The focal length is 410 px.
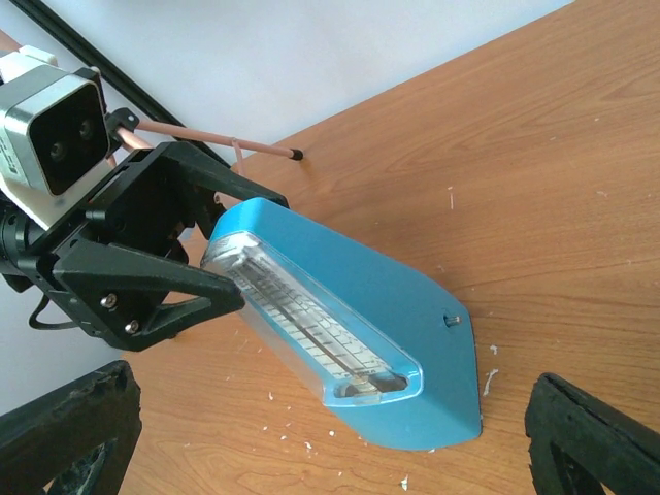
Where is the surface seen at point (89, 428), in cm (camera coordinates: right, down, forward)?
(-4.3, 3.2, 7.1)

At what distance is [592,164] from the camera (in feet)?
1.063

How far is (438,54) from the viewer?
58.1cm

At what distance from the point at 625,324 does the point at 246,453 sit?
1.096ft

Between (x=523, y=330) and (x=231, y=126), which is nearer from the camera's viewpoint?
(x=523, y=330)

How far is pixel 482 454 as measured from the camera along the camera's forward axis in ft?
0.835

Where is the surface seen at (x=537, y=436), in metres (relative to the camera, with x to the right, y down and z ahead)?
(0.048, 0.044, 0.093)

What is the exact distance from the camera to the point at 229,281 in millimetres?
184

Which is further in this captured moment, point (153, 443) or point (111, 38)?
point (111, 38)

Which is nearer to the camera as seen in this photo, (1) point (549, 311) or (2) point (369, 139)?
(1) point (549, 311)

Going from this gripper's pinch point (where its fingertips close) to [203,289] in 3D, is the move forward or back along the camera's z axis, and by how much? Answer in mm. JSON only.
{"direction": "forward", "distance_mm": 84}

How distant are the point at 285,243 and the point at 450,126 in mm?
354

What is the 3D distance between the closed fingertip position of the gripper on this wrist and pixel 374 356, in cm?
13.3

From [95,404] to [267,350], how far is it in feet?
1.308

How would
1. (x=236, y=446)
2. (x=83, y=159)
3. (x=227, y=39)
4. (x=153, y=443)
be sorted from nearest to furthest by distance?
(x=83, y=159)
(x=236, y=446)
(x=153, y=443)
(x=227, y=39)

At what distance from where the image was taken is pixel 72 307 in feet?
0.645

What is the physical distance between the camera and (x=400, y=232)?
42.8 cm

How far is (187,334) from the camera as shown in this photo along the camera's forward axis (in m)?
0.610

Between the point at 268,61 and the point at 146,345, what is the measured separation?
60.9 centimetres

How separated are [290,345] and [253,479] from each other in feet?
0.701

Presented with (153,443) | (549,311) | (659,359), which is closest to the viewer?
(659,359)

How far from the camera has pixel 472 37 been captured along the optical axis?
544 mm

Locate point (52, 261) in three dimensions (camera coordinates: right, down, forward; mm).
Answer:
(-132, 7, 190)

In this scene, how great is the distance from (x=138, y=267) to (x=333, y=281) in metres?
0.093

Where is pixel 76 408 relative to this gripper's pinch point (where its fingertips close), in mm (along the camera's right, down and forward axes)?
(-46, -4, -25)

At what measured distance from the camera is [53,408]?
2.71 inches

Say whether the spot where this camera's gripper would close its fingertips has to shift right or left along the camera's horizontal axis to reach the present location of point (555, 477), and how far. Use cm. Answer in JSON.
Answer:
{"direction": "right", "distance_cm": 4.7}
